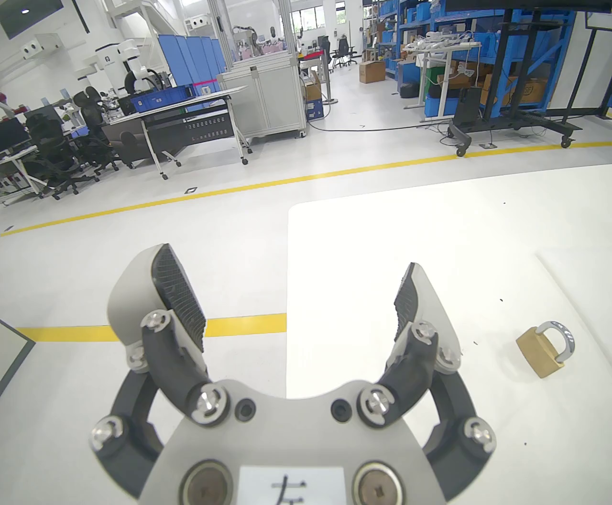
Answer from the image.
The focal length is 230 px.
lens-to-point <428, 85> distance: 3.0 metres
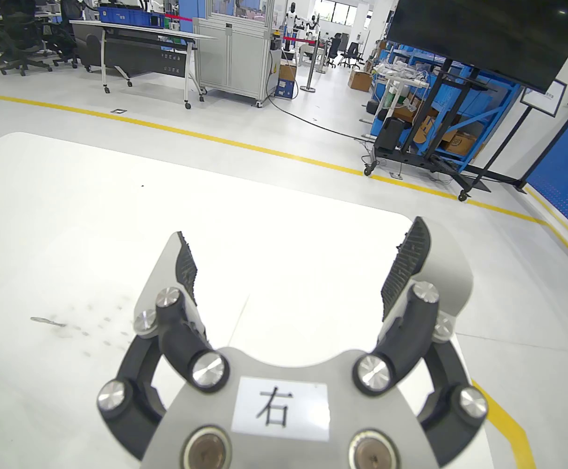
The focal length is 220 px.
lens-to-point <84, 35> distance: 2.7 metres
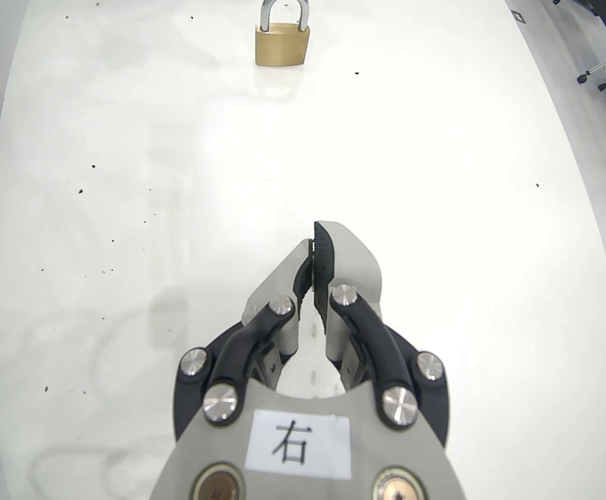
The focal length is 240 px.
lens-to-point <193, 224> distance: 0.2 metres
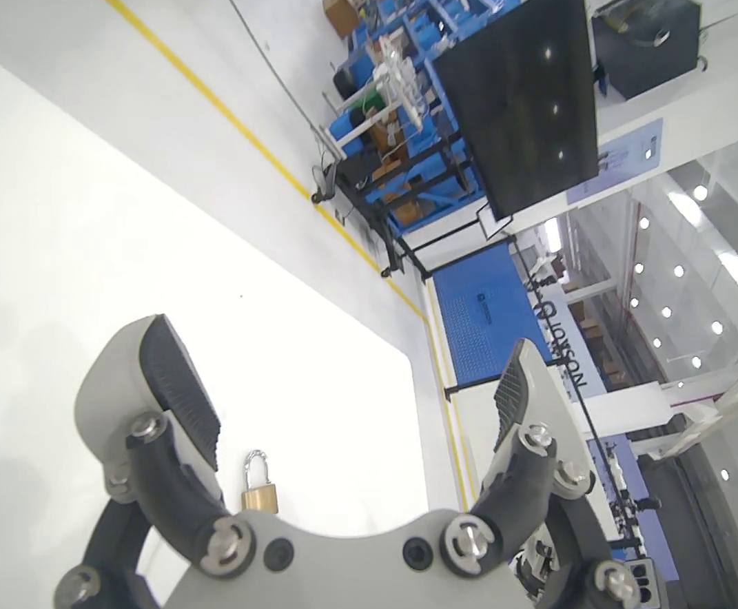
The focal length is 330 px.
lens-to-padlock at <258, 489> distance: 0.4 metres
